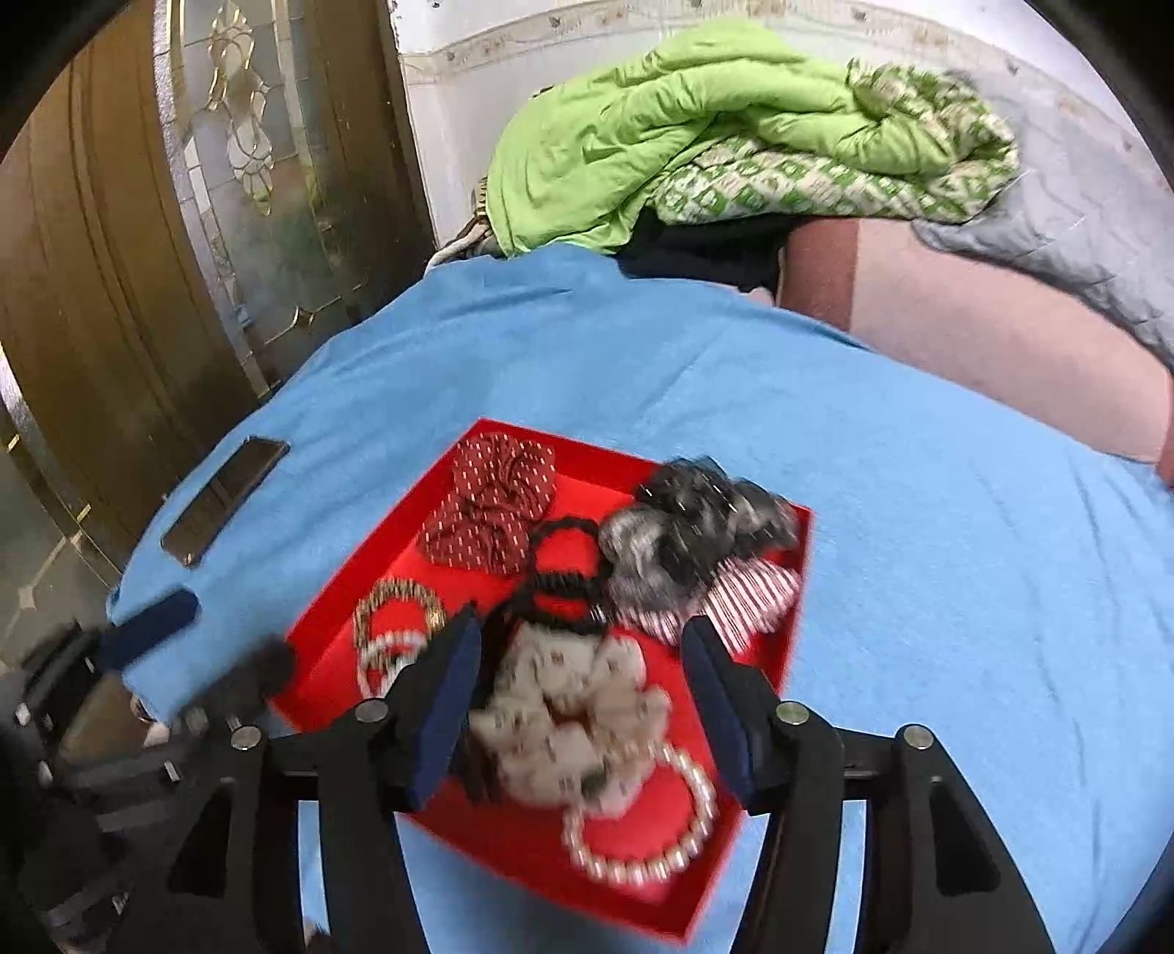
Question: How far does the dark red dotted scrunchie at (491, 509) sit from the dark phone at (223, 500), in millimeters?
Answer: 288

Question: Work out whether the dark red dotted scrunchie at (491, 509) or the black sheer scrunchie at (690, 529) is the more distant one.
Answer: dark red dotted scrunchie

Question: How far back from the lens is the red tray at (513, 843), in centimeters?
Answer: 15.6

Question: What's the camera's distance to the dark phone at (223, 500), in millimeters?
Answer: 327

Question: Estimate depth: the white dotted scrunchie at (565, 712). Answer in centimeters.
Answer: 18.3

